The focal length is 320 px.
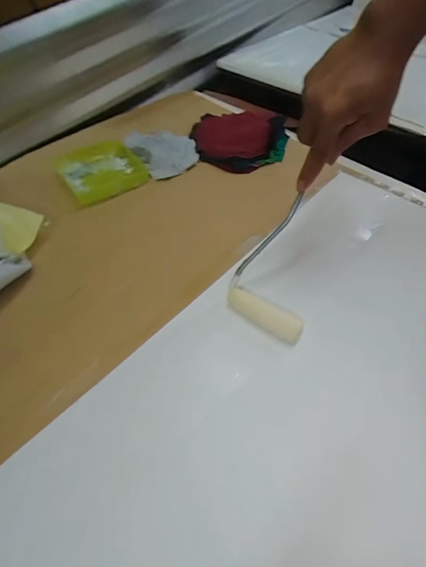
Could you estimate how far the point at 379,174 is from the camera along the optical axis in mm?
577

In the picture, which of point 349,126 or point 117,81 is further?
point 117,81

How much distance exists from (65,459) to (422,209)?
0.610 meters

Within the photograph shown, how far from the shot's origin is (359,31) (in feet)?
0.963

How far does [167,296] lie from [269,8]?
93.5 centimetres

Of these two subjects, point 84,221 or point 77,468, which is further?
point 84,221

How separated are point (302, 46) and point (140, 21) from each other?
463 mm

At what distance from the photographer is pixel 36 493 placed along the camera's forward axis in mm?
296

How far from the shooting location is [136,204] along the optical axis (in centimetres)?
52.6

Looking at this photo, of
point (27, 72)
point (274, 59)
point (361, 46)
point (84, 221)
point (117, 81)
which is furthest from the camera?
point (274, 59)

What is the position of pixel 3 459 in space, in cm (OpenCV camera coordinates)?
(-20.1, 17.0, 30.6)

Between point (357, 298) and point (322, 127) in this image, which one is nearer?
point (322, 127)

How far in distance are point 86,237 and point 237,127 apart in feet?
1.284

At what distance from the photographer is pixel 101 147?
1.978 feet

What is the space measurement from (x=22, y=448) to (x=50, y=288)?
0.626ft

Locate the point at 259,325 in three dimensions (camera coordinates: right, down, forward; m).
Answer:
(0.058, 0.053, 0.399)

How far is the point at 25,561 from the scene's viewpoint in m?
0.267

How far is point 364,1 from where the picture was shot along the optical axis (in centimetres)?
109.7

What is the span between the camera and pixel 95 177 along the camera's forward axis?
0.572 m

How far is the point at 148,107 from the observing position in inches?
27.71

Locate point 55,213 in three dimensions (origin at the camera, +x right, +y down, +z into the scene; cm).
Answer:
(-24.9, -11.1, 50.5)

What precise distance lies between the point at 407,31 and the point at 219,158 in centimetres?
35.4

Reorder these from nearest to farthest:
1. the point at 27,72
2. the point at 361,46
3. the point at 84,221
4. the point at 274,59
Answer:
the point at 361,46, the point at 84,221, the point at 27,72, the point at 274,59
